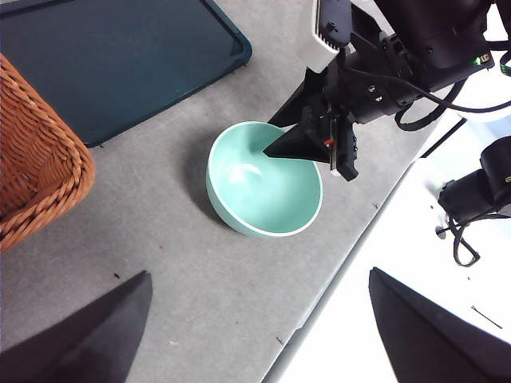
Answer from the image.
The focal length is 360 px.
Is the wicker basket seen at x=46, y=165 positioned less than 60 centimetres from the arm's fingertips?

yes

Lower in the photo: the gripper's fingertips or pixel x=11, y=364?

pixel x=11, y=364

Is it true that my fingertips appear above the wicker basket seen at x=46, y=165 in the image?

no

